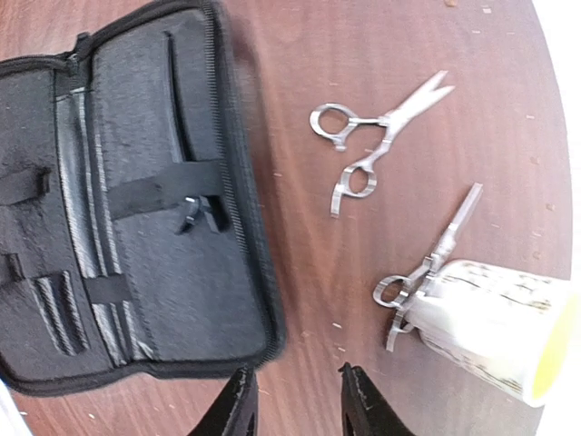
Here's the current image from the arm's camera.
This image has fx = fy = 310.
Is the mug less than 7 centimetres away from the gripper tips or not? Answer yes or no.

no

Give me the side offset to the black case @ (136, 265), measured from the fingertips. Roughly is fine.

left 10 centimetres

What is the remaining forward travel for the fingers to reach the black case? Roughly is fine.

8 centimetres

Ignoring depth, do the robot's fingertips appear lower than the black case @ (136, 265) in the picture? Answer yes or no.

yes

